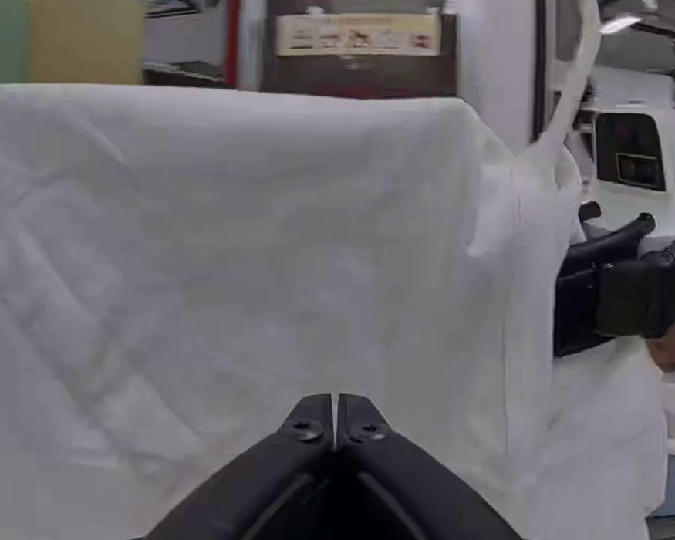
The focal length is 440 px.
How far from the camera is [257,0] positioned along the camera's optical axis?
1.087 meters

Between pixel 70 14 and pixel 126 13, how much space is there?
0.720ft

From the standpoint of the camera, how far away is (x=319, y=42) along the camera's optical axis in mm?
1103

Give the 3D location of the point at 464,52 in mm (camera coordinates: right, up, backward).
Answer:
(350, 585, -1062)

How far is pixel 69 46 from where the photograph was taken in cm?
68.5

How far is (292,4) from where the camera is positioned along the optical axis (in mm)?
1080

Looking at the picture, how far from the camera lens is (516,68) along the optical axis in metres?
1.255

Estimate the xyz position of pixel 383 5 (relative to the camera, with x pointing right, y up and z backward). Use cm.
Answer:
(13.1, 72.1, -105.3)

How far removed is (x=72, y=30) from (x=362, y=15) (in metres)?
0.757

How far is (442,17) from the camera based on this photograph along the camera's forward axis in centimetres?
104.2

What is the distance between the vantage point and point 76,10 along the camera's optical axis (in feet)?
2.225

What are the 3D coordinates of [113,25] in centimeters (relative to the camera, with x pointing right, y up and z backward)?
(-52.1, 54.6, -81.2)

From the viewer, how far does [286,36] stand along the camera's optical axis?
110.8 cm

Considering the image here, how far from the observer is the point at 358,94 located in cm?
113.0

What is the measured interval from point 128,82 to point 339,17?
59.8 cm

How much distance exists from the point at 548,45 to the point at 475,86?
2.255 ft
